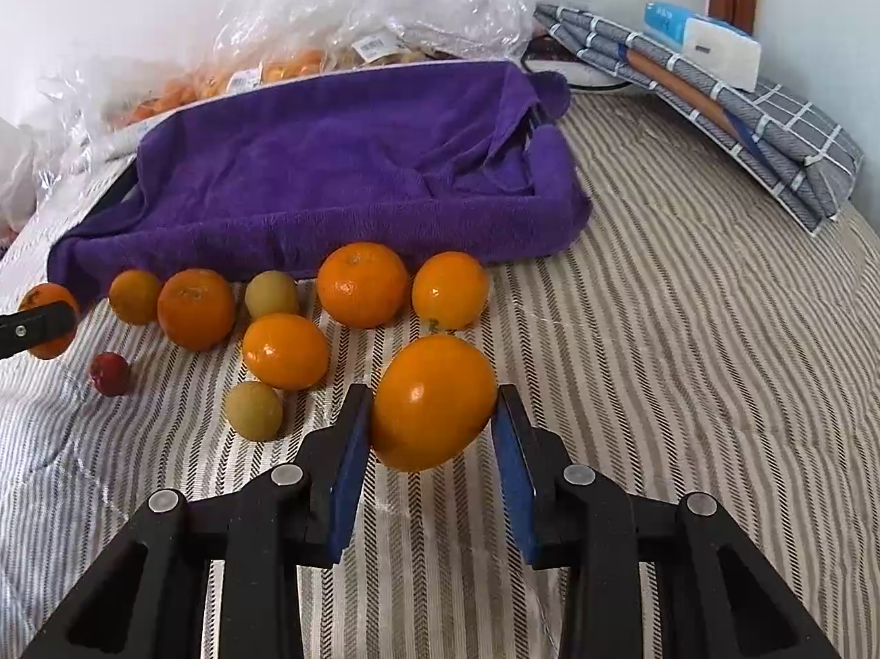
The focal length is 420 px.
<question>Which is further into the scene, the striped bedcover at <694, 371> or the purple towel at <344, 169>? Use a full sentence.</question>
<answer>Of the pair the striped bedcover at <694, 371> and the purple towel at <344, 169>, the one farther out is the purple towel.</answer>
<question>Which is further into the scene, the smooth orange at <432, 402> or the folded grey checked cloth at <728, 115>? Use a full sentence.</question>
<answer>Of the pair the smooth orange at <432, 402> and the folded grey checked cloth at <728, 115>, the one farther out is the folded grey checked cloth.</answer>
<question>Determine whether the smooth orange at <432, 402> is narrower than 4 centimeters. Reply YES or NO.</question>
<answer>YES</answer>
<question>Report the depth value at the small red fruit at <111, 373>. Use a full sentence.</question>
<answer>By my estimate, the small red fruit at <111, 373> is 16 centimeters from the camera.</answer>
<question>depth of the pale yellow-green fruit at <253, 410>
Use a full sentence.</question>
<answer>The pale yellow-green fruit at <253, 410> lies at roughly 14 centimeters from the camera.</answer>
